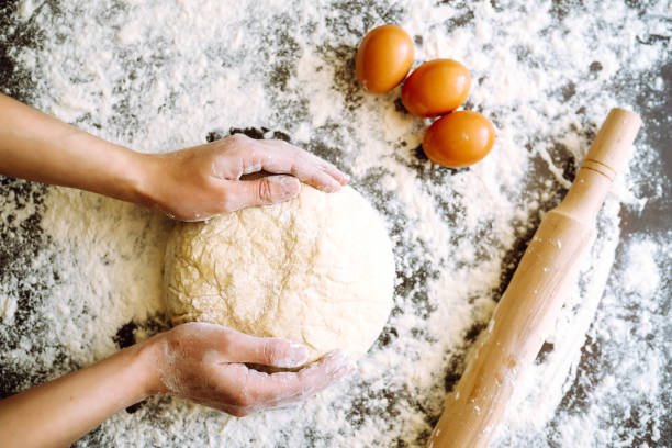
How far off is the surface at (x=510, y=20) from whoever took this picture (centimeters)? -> ~50.7 cm
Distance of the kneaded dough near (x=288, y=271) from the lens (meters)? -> ~0.435 m
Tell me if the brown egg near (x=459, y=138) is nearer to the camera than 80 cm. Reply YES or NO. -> YES
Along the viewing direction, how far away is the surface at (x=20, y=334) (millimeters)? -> ~486 mm
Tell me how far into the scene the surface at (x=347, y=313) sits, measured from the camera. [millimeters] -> ~443 mm
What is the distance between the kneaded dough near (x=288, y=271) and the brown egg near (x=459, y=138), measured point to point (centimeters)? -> ~17.1 cm
